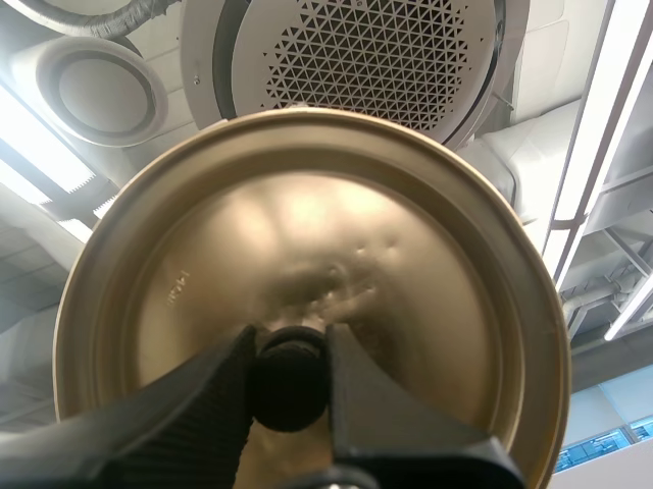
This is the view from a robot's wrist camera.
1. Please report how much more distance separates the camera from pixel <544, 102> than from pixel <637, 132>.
Close to 9.9 inches.
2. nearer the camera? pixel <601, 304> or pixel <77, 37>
That's pixel <77, 37>.
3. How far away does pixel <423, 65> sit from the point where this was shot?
I'd say 35.7 inches.
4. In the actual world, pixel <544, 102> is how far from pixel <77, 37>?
Roughly 69.3 inches.
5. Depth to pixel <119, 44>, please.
Approximately 40.0 inches.
